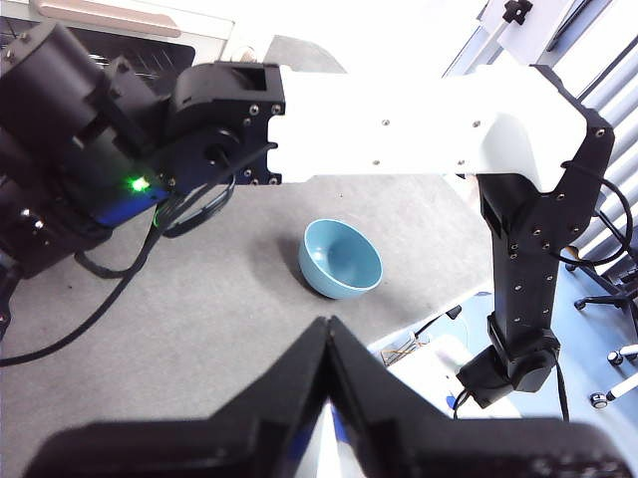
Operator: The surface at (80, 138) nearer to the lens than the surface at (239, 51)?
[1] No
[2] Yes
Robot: 2
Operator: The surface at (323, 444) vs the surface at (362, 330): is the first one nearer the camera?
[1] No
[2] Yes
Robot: 2
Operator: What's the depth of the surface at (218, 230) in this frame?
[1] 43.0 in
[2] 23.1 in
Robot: 2
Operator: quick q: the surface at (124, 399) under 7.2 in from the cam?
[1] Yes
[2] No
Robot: 2
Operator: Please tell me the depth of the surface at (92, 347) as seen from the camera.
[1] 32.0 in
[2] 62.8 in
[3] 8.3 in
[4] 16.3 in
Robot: 4
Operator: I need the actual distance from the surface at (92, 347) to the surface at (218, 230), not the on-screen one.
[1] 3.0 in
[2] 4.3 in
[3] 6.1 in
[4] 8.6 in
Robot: 4
